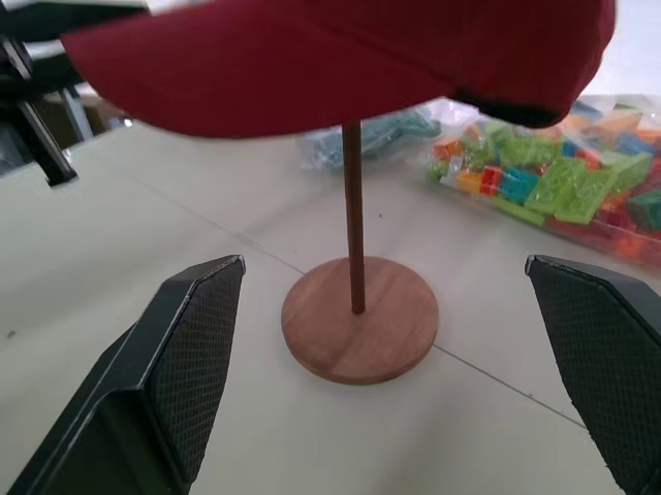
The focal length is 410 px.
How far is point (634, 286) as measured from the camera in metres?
0.073

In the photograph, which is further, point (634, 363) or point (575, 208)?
point (575, 208)

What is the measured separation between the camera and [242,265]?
101 millimetres

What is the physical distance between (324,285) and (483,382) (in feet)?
0.547

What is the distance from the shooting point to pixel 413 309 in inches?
14.72

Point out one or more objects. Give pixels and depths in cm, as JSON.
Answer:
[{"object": "wooden hat stand", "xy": [359, 309], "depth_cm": 37.3}]

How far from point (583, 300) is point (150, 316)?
81 mm

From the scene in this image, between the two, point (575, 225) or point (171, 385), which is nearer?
point (171, 385)

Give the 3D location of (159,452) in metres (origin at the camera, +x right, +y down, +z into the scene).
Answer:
(-0.025, 0.031, 0.062)

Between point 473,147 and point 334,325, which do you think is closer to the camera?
point 334,325

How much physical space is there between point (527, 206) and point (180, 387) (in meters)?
0.466

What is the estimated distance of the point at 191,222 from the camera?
0.516 metres

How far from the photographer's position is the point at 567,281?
0.280ft

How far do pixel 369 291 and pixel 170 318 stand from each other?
0.338 m

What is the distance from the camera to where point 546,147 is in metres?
0.460

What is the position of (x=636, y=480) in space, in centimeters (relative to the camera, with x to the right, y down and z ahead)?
(5.0, 3.7, 6.4)

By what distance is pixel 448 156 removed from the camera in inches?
20.73

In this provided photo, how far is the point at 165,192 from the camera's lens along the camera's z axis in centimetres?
57.8
